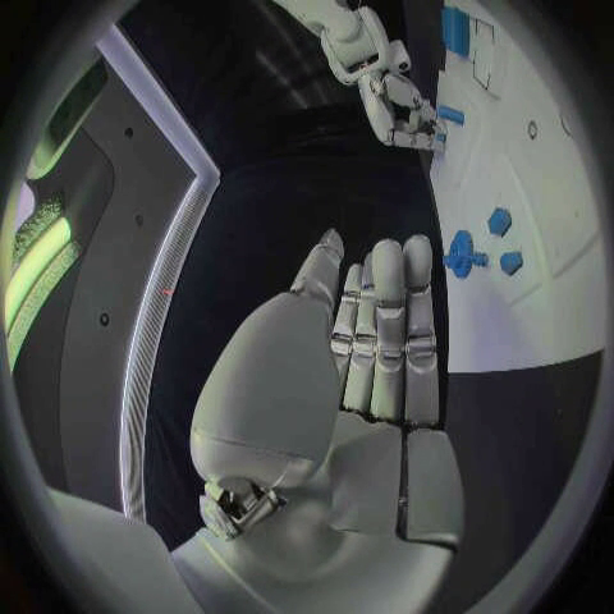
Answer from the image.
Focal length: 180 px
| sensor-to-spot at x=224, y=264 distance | 1060 millimetres |
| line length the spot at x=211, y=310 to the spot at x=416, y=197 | 1258 millimetres |
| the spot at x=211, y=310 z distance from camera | 1002 millimetres |
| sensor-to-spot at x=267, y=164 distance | 1181 millimetres |
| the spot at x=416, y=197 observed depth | 680 millimetres |
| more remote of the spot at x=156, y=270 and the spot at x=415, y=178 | the spot at x=156, y=270 |
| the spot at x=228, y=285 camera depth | 990 millimetres |
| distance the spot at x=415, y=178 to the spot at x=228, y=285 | 1160 millimetres |
